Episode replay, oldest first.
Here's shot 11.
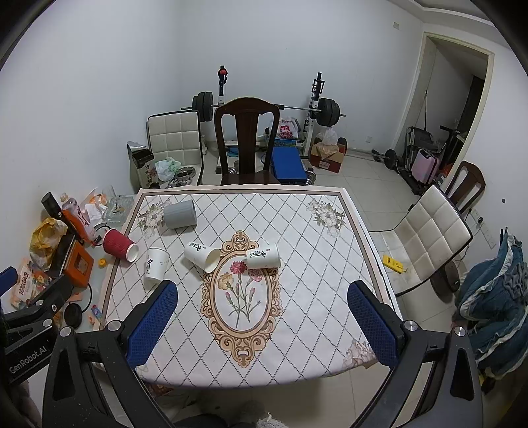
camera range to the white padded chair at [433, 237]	805 millimetres
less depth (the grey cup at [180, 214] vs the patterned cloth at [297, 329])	the patterned cloth
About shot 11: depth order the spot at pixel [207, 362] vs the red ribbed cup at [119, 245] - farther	the red ribbed cup at [119, 245]
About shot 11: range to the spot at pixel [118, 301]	448 millimetres
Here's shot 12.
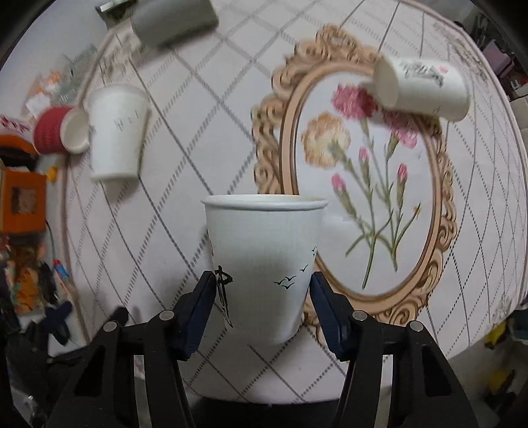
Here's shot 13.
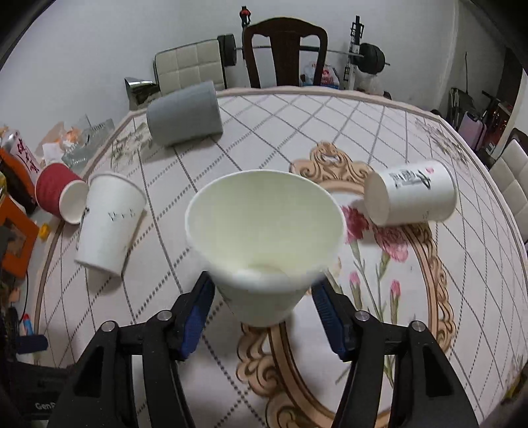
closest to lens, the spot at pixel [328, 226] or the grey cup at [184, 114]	the spot at pixel [328, 226]
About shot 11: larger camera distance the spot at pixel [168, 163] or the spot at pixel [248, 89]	the spot at pixel [248, 89]
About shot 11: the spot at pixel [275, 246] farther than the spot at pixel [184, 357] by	157 millimetres
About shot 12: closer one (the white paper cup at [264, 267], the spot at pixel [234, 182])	the white paper cup at [264, 267]
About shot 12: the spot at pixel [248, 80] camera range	166 millimetres
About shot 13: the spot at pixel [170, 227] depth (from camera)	193 millimetres
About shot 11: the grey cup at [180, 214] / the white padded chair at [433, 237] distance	1191 millimetres
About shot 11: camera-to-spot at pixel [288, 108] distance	2076 millimetres
